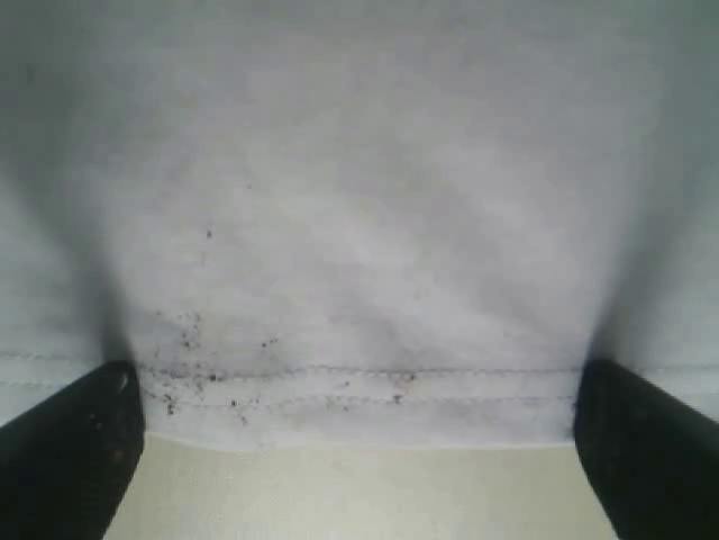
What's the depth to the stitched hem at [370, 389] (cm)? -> 11.9
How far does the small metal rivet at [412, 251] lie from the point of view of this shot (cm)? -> no small metal rivet visible
